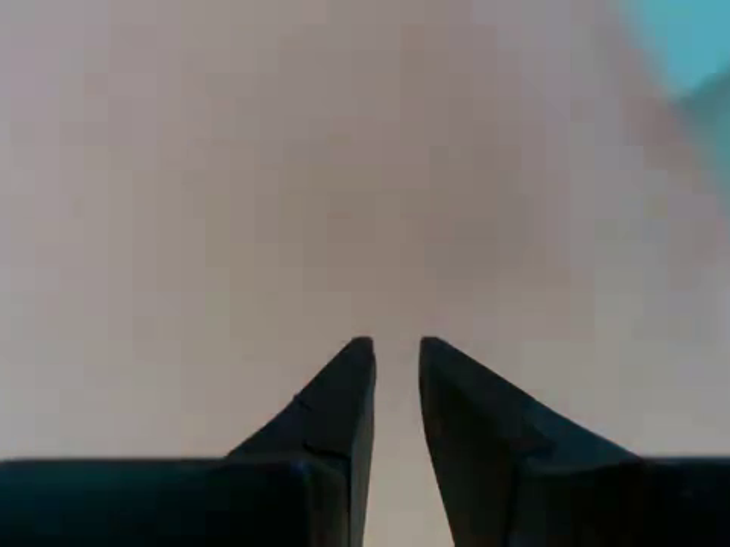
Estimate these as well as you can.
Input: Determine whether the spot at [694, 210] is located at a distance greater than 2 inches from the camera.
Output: Yes
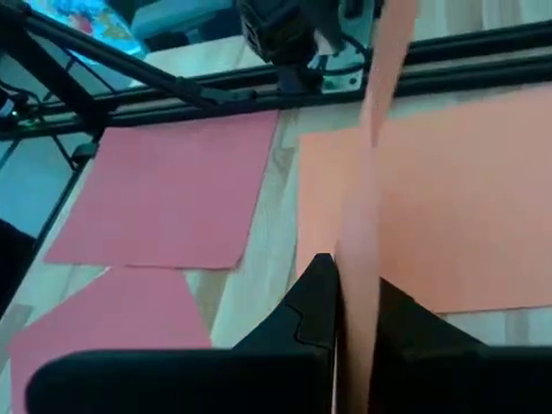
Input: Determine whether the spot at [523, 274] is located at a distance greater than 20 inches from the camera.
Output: No
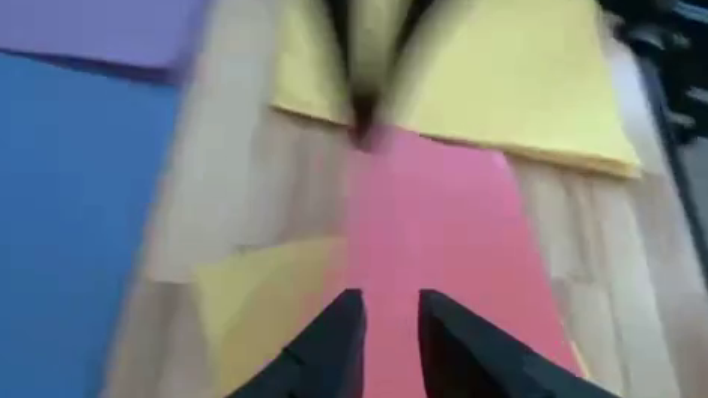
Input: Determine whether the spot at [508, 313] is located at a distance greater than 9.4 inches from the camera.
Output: Yes
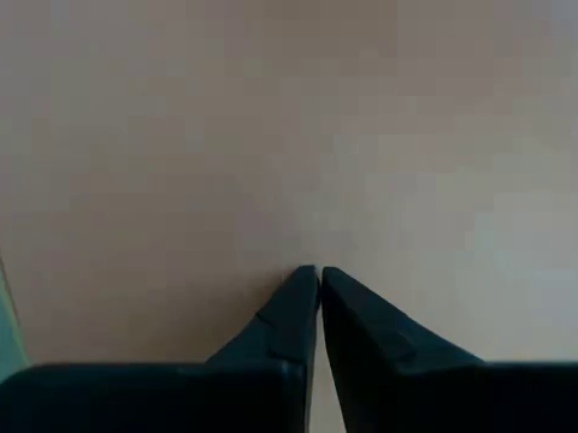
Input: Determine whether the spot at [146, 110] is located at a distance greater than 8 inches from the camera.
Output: No
